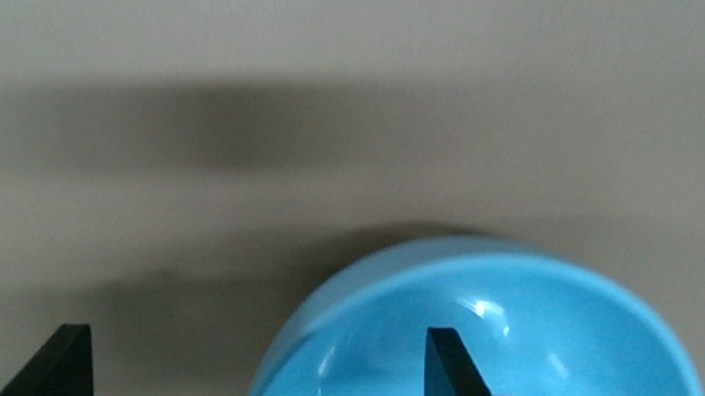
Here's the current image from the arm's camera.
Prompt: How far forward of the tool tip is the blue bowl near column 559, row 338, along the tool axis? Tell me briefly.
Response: About 3.0 cm along the axis.

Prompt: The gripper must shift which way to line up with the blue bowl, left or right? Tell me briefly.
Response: Looks like right.

